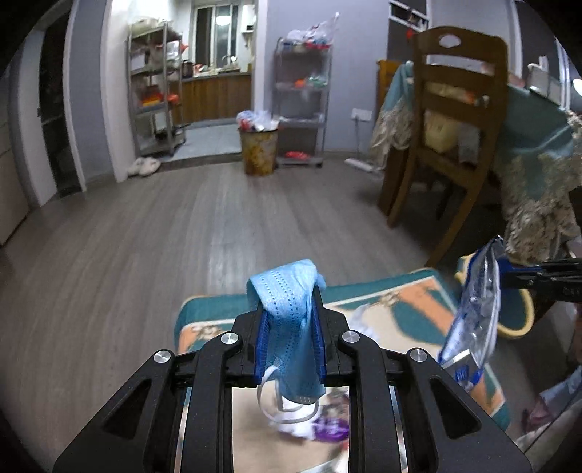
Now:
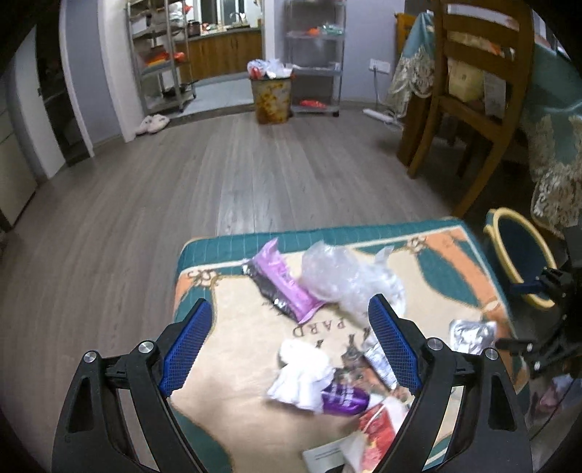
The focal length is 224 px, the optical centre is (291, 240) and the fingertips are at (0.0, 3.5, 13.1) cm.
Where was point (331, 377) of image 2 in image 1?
[319, 412]
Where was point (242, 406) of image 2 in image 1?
[245, 437]
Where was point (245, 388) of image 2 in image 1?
[248, 423]
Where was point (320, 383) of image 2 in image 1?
[310, 416]
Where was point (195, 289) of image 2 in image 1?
[200, 342]
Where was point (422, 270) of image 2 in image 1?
[396, 320]
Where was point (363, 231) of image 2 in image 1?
[343, 290]
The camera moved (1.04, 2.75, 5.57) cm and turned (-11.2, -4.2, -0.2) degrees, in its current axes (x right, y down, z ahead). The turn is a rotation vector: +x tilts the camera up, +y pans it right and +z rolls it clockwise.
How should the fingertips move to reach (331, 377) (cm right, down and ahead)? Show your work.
Same point in image 1: (319, 412)
Lens distortion: too large to triangulate
Depth by eye ~ 19.3 cm
Right of the camera ~ 4.1 cm
Down from the camera ~ 13.8 cm
From the fingertips = (right, down, depth) - fingertips = (4.1, 13.8, 19.3) - (0.0, 3.5, 13.1) = (4.1, 10.3, 6.2) cm
Is that point where the fingertips would close? no
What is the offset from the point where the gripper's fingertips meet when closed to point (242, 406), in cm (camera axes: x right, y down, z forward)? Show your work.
Same point in image 1: (245, 437)
Lens distortion: too large to triangulate
Depth by eye ~ 18.4 cm
Right of the camera ~ -5.2 cm
Down from the camera ~ 17.4 cm
From the fingertips = (right, down, depth) - fingertips = (-5.2, 17.4, 18.4) - (0.0, 3.5, 13.1) = (-5.2, 13.9, 5.3) cm
Is that point where the fingertips would close? no
